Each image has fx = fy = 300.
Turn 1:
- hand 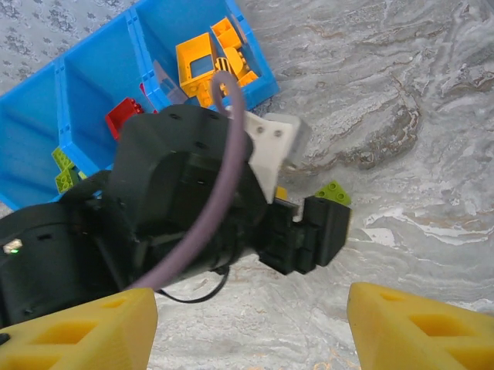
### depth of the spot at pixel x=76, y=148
around 434mm

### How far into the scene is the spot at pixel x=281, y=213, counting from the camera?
around 244mm

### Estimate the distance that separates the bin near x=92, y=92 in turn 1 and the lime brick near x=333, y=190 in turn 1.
around 469mm

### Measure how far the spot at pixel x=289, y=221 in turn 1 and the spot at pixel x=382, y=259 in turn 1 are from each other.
around 164mm

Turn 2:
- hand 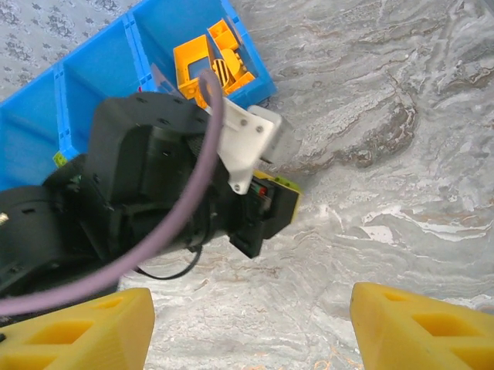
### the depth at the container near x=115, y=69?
around 557mm

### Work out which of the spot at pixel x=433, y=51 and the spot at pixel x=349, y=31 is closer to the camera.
the spot at pixel x=433, y=51

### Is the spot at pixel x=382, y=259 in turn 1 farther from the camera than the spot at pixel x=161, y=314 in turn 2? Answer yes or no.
no

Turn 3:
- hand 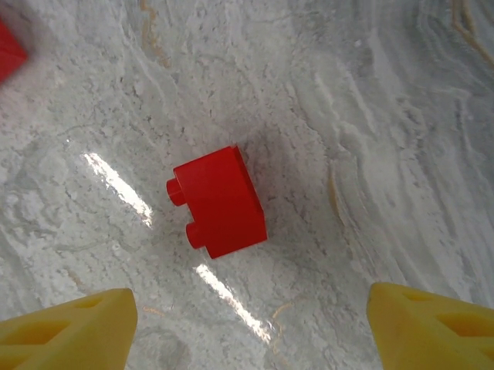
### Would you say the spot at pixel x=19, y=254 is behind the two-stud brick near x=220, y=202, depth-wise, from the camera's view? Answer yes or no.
yes

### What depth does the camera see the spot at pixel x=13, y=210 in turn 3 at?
around 126mm

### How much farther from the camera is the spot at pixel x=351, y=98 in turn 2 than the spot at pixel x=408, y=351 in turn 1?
359mm

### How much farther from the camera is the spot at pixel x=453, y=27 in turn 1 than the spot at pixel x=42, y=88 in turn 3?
285mm

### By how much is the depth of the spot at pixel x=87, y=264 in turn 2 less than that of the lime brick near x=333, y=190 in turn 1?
189mm

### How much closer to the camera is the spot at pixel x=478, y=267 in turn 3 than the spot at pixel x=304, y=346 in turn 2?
211mm

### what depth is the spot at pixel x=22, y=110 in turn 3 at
around 119mm

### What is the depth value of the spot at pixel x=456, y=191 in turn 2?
around 334mm

